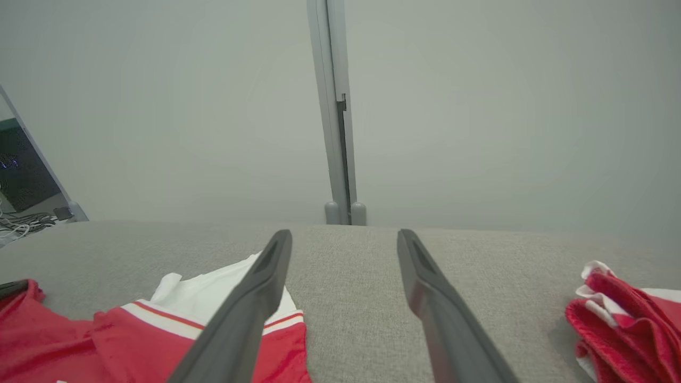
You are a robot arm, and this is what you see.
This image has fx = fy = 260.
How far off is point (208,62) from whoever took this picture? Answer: roughly 59.2 centimeters
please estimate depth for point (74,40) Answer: roughly 62.0 centimeters
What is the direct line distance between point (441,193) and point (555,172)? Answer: roughly 23.6 centimeters
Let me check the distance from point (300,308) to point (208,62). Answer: roughly 61.7 centimeters
